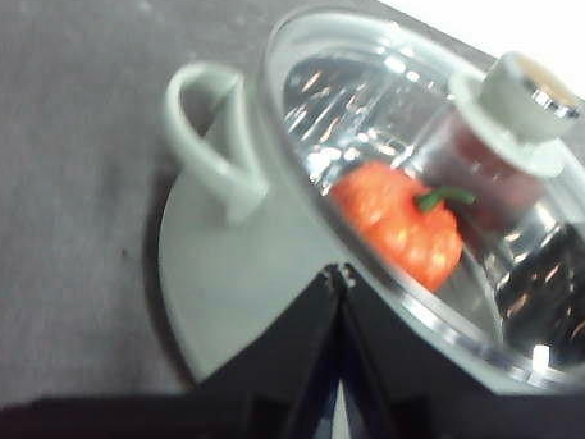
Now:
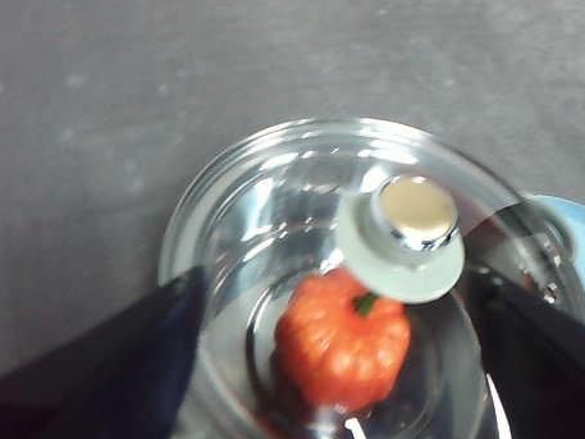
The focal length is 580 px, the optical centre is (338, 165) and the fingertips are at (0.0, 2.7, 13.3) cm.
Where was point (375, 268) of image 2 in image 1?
[488, 126]
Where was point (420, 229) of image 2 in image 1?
[548, 93]
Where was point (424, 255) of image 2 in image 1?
[542, 120]
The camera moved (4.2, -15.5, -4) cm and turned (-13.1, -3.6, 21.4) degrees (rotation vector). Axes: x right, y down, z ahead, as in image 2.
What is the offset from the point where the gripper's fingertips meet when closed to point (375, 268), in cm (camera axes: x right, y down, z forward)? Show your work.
Match in image 1: (488, 126)
Lens distortion: small
Corrected for the turn = (488, 126) rotated by (13.1, 3.6, -21.4) degrees = (484, -75)
Parallax in y = -75 - 268 = -343 px
Pixels from centre = -75 - 165 = -240 px
Depth = (focal length * move down - pixels from centre * move ahead) / parallax = (580 * (-15.5) - (-240) * (-4)) / (-343) = (-8990 - 960) / (-343) = -9950 / (-343) = 29.0 cm
Right of the camera = (x - centre x) * depth / focal length = (375 - 338) * 29.0 / 580 = 1.9 cm
Down from the camera = (y - centre y) * depth / focal length = (268 - 165) * 29.0 / 580 = 5.2 cm
Offset = (right, down, depth) - fingertips = (1.9, 5.2, 29.0) - (0.0, 2.7, 13.3) = (1.9, 2.5, 15.7) cm
Between the fingers? no
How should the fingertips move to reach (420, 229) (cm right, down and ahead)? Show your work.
Match in image 1: (548, 93)
Lens distortion: small
Corrected for the turn = (548, 93) rotated by (13.1, 3.6, -21.4) degrees = (536, -137)
Parallax in y = -137 - 229 = -366 px
Pixels from centre = -137 - 165 = -302 px
Depth = (focal length * move down - pixels from centre * move ahead) / parallax = (580 * (-15.5) - (-302) * (-4)) / (-366) = (-8990 - 1208) / (-366) = -10198 / (-366) = 27.9 cm
Right of the camera = (x - centre x) * depth / focal length = (420 - 338) * 27.9 / 580 = 3.9 cm
Down from the camera = (y - centre y) * depth / focal length = (229 - 165) * 27.9 / 580 = 3.1 cm
Offset = (right, down, depth) - fingertips = (3.9, 3.1, 27.9) - (0.0, 2.7, 13.3) = (3.9, 0.4, 14.6) cm
Between the fingers? no
